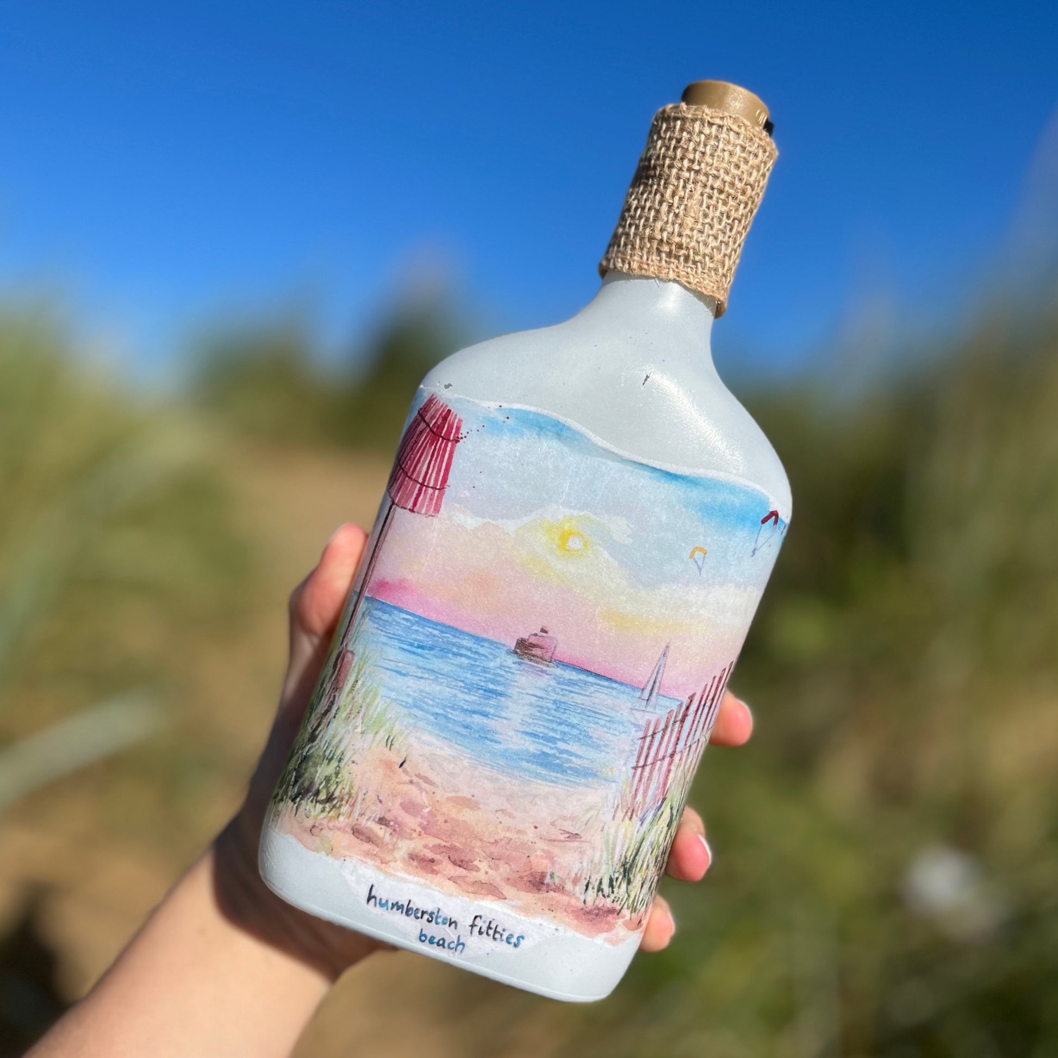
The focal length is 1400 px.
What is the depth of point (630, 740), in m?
0.31
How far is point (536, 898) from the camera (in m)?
0.30
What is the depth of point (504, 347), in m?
0.32
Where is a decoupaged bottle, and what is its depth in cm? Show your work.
Pixel: (552, 608)
Opposite edges: (425, 951), (736, 88)
Size in the image = √((736 - 425)² + (951 - 88)²) = 917 px
Actual size ≈ 20.0 cm
Depth = focal length · actual size / size in the image = 1400 · 20.0 / 917 = 30.5 cm
